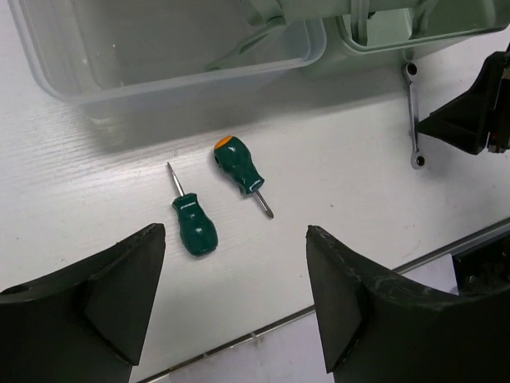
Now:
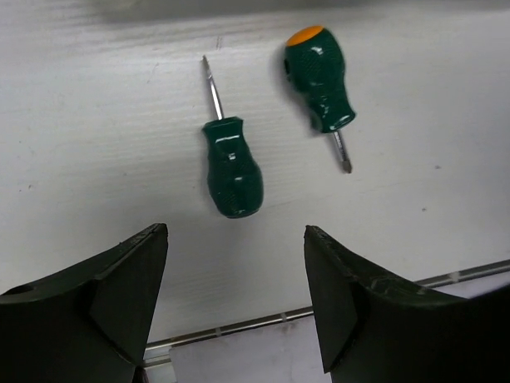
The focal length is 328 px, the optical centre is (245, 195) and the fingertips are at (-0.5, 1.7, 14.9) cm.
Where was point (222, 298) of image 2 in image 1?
[203, 326]
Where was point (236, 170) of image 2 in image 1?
[197, 223]
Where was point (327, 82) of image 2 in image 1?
[241, 163]
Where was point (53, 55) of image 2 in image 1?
[78, 175]
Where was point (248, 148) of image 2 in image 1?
[202, 210]
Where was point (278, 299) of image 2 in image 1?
[245, 322]
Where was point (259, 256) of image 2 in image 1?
[225, 288]
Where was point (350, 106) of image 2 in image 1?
[259, 175]
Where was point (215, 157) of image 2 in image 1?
[182, 218]
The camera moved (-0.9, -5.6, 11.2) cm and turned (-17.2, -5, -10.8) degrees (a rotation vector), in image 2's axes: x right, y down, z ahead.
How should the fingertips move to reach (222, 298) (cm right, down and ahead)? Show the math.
Match in image 1: (203, 326)
Lens distortion: small
Corrected for the turn = (203, 326) rotated by (17.2, 5, 10.8) degrees = (221, 214)
Shift in y = 214 − 298 = -84 px
Pixels from centre = 214 − 195 = 19 px
Depth = (focal length × move down − pixels from centre × move ahead) ÷ shift = (328 × (-5.6) − 19 × 11.2) ÷ (-84) = (-1836.8 − 212.8) ÷ (-84) = -2049.6 ÷ (-84) = 24.4 cm
Right of the camera = (x − centre x) × depth ÷ focal length = (222 − 245) × 24.4 ÷ 328 = -1.7 cm
Down from the camera = (y − centre y) × depth ÷ focal length = (298 − 195) × 24.4 ÷ 328 = 7.7 cm
From the fingertips = (right, down, depth) − fingertips = (-1.7, 7.7, 24.4) − (-0.5, 1.7, 14.9) = (-1.2, 6.0, 9.5) cm
Between the fingers? no
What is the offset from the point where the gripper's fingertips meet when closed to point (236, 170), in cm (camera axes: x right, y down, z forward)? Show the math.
Match in image 1: (197, 223)
Lens distortion: small
Corrected for the turn = (197, 223) rotated by (17.2, 5, 10.8) degrees = (230, 117)
Shift in y = 117 − 170 = -53 px
Pixels from centre = 117 − 195 = -78 px
Depth = (focal length × move down − pixels from centre × move ahead) ÷ shift = (328 × (-5.6) − (-78) × 11.2) ÷ (-53) = (-1836.8 − (-873.6)) ÷ (-53) = -963.2 ÷ (-53) = 18.2 cm
Right of the camera = (x − centre x) × depth ÷ focal length = (236 − 245) × 18.2 ÷ 328 = -0.5 cm
Down from the camera = (y − centre y) × depth ÷ focal length = (170 − 195) × 18.2 ÷ 328 = -1.4 cm
From the fingertips = (right, down, depth) − fingertips = (-0.5, -1.4, 18.2) − (-0.5, 1.7, 14.9) = (0.0, -3.1, 3.3) cm
Between the fingers? no
